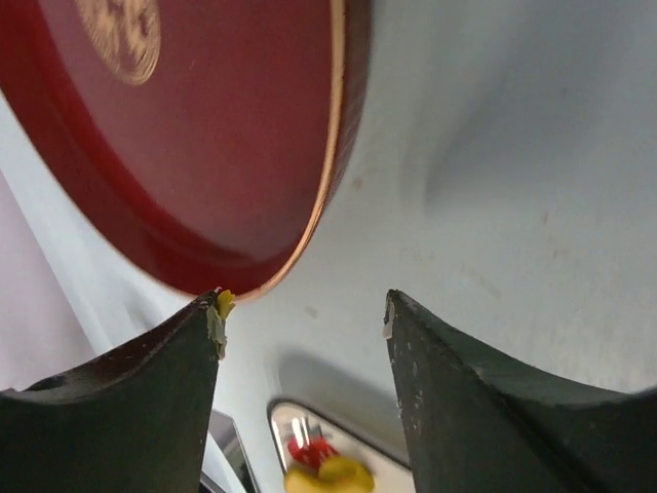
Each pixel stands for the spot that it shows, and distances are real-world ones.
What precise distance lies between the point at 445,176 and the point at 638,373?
8.1 centimetres

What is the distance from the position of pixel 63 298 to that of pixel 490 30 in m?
0.689

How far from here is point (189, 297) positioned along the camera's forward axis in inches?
9.59

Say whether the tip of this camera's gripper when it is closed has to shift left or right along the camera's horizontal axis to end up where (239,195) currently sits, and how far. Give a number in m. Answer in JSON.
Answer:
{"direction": "left", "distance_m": 0.035}

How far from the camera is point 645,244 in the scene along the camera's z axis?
0.378 feet

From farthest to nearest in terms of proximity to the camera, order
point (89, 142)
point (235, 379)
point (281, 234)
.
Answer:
point (235, 379)
point (89, 142)
point (281, 234)

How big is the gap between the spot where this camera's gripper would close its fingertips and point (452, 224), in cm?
5.5

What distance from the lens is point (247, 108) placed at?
0.593 feet

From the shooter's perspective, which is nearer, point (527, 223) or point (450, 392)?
point (450, 392)

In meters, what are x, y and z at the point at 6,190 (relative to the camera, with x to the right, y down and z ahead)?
(-0.412, -0.072, 0.539)

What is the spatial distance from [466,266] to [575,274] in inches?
1.30

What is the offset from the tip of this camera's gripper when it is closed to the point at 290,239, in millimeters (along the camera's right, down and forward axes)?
(-9, -21, 53)

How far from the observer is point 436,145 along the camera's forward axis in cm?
13.8

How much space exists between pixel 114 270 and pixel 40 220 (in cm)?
16.6

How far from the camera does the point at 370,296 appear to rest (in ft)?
0.630

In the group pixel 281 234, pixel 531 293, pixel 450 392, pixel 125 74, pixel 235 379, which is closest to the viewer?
pixel 450 392

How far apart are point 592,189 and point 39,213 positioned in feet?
1.749

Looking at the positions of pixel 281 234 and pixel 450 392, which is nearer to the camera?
pixel 450 392

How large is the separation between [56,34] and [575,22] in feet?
0.915

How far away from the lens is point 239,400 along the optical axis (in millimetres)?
350

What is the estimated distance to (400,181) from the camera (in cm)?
15.3

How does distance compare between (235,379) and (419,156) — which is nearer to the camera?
(419,156)

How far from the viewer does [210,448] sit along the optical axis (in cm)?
47.5

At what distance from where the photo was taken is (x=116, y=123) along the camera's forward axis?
261 millimetres

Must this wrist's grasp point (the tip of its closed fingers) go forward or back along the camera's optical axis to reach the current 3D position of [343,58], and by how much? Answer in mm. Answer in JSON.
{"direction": "back", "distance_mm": 32}

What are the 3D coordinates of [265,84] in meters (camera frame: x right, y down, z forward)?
(-0.024, -0.062, 0.168)

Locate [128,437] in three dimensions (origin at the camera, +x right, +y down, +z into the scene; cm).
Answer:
(-3.2, 3.0, 6.7)
